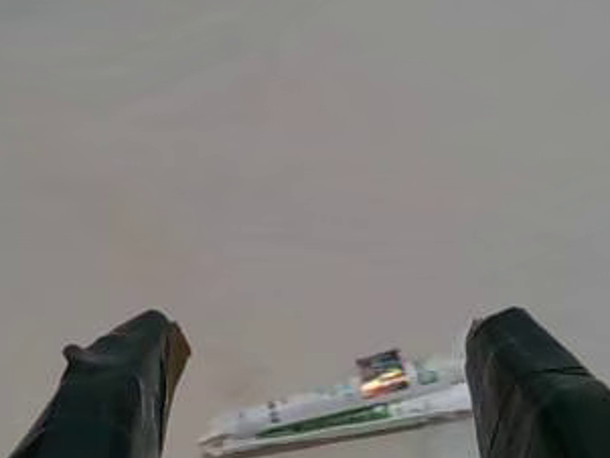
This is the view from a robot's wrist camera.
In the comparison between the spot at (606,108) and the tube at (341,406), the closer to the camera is the tube at (341,406).
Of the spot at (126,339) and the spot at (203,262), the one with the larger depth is the spot at (203,262).
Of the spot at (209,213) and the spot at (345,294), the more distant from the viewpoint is the spot at (209,213).
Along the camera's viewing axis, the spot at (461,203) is 0.554m out.
